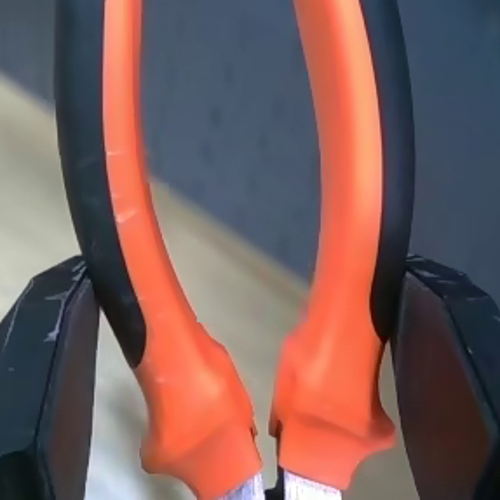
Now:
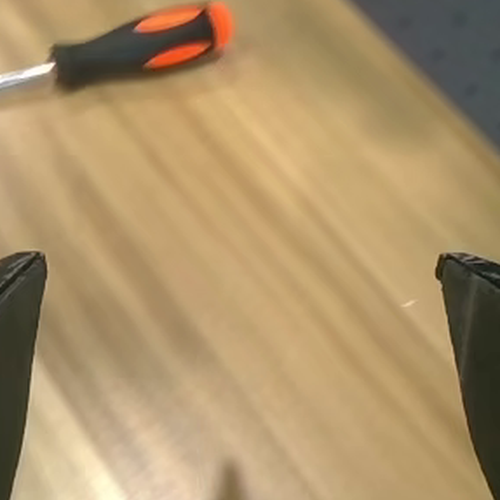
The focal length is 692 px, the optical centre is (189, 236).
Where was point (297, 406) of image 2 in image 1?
out of view
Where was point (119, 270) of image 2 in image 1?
out of view
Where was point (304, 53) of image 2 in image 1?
[21, 188]
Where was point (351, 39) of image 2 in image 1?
hidden
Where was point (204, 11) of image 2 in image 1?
out of view
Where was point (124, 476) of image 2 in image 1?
out of view
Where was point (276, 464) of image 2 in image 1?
out of view
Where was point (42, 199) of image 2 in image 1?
out of view
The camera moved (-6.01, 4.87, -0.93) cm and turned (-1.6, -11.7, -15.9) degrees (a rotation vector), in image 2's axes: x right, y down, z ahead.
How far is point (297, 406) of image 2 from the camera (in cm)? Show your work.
In image 1: out of view, so can't triangulate
Depth ≈ 25.3 cm
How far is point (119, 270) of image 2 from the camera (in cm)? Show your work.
In image 1: out of view, so can't triangulate
Depth ≈ 27.2 cm
